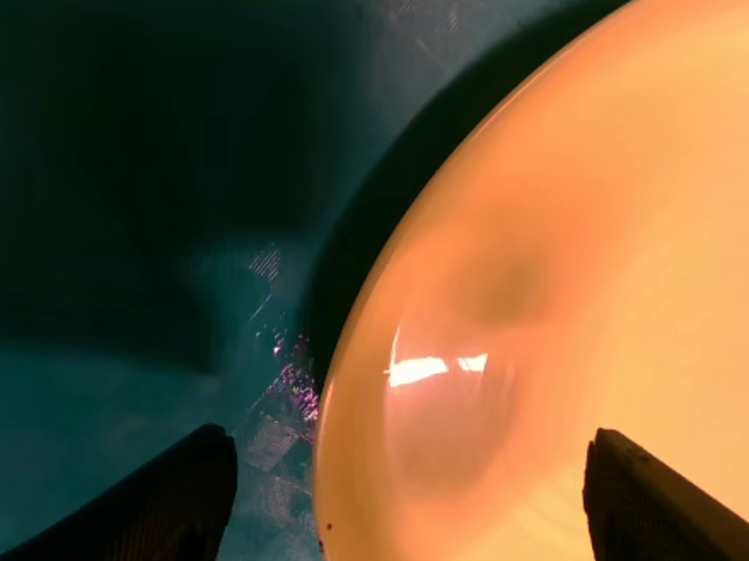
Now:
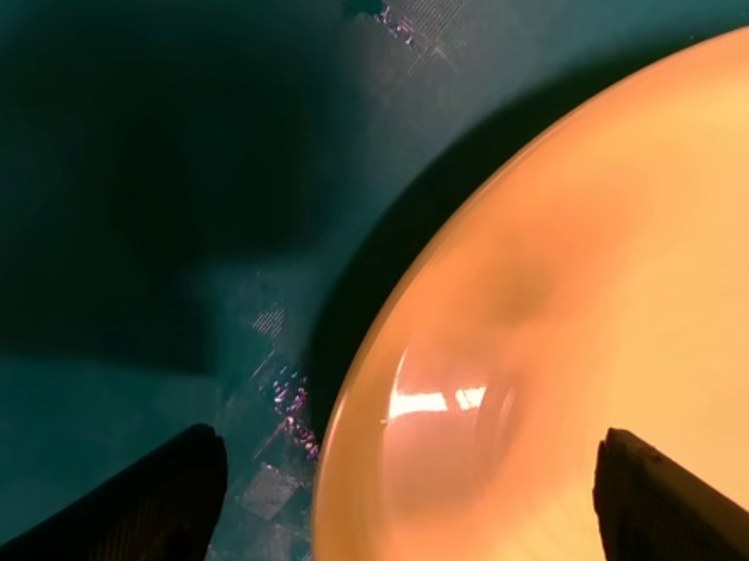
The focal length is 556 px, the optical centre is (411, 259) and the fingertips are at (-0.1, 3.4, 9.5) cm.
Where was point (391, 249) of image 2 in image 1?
[399, 185]
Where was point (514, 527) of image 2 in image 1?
[527, 492]
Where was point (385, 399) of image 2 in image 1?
[384, 363]
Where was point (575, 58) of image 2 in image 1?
out of view
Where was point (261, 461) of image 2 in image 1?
[259, 411]
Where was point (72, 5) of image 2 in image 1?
out of view
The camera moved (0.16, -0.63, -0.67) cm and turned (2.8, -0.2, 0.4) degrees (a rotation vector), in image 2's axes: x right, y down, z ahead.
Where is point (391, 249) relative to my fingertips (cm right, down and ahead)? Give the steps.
In image 1: (399, 185)
Lens distortion: small
Without the rotation = (399, 185) rotated by (-2.8, 0.2, -0.4) degrees = (401, 213)
Shift in y = 213 - 249 = -36 px
Pixels from centre = 213 - 259 = -46 px
Depth = (focal length * move down - pixels from centre * move ahead) / shift = (556 * (-0.63) - (-46) * (-0.67)) / (-36) = (-350.28 - 30.82) / (-36) = -381.1 / (-36) = 10.6 cm
Right of the camera = (x - centre x) * depth / focal length = (391 - 411) * 10.6 / 556 = -0.4 cm
Down from the camera = (y - centre y) * depth / focal length = (249 - 259) * 10.6 / 556 = -0.2 cm
Offset = (right, down, depth) - fingertips = (-0.4, -0.2, 10.6) - (-0.1, 3.4, 9.5) = (-0.3, -3.6, 1.1) cm
Would the fingertips close on that exact spot? no
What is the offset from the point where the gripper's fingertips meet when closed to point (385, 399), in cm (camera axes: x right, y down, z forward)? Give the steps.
In image 1: (384, 363)
Lens distortion: small
Without the rotation = (384, 363) rotated by (-2.8, 0.2, -0.4) degrees = (387, 392)
Shift in y = 392 - 399 = -7 px, too small to triangulate
Depth ~ 11.3 cm
Right of the camera = (x - centre x) * depth / focal length = (385 - 411) * 11.3 / 556 = -0.5 cm
Down from the camera = (y - centre y) * depth / focal length = (399 - 259) * 11.3 / 556 = 2.8 cm
Offset = (right, down, depth) - fingertips = (-0.5, 2.8, 11.3) - (-0.1, 3.4, 9.5) = (-0.4, -0.6, 1.8) cm
Would the fingertips close on that exact spot? no
